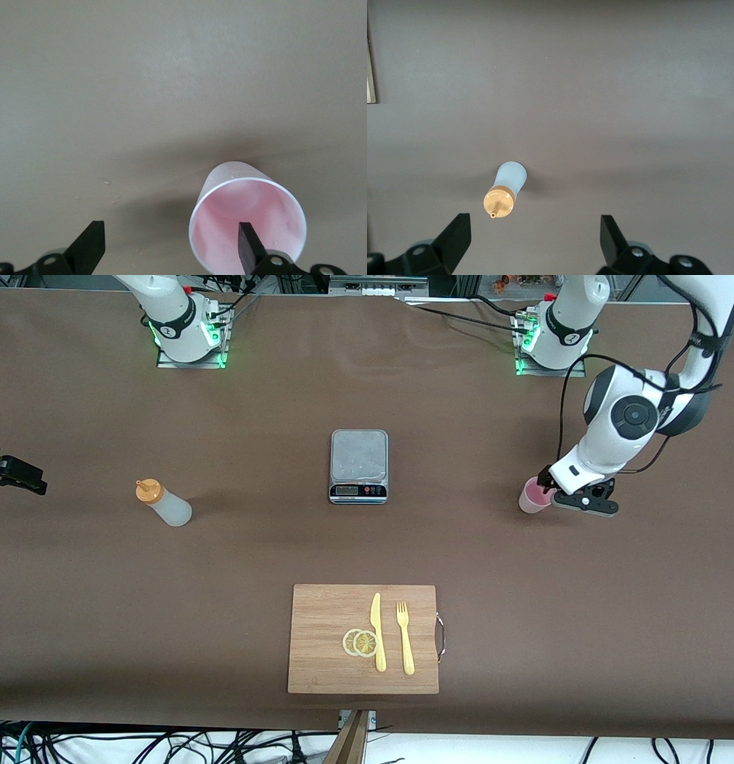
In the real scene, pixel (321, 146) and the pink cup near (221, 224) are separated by 12.2 cm, point to point.
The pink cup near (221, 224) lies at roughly 21.8 cm from the camera.
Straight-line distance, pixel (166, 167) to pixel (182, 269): 11.8 cm.
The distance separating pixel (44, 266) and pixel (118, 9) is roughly 21.2 cm.
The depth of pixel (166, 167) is 23.7 cm.
